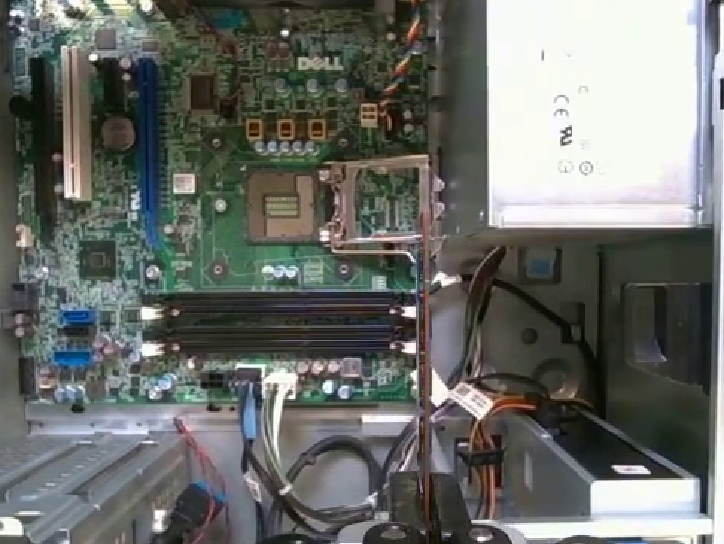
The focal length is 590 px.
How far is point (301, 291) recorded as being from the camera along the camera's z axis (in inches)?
13.74

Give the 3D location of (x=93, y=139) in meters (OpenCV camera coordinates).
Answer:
(-0.159, -0.078, 0.358)

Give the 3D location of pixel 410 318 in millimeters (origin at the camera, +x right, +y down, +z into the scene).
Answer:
(28, 27, 336)

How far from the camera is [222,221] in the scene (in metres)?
0.355

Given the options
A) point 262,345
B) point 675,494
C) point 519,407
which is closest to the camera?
point 675,494

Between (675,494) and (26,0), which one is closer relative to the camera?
(675,494)

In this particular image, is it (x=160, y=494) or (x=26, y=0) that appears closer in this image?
(x=160, y=494)

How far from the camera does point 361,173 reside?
0.352m

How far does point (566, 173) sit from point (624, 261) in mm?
141

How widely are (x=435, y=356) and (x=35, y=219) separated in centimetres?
25.3

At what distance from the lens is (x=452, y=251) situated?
13.83 inches

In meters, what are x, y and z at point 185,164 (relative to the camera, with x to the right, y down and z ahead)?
(-0.105, -0.063, 0.357)

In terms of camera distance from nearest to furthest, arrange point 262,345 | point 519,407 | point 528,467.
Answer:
point 528,467
point 519,407
point 262,345

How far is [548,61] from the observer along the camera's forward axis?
0.211 metres

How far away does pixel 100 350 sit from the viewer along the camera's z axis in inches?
13.68

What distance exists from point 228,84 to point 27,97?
118mm

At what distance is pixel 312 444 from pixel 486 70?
0.240 m

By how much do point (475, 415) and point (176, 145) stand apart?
234 mm

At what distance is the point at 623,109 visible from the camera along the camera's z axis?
0.690 feet

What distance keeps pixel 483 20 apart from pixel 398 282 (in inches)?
6.57

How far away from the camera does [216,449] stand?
0.364m

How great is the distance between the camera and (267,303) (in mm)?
349

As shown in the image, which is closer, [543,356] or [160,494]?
[160,494]
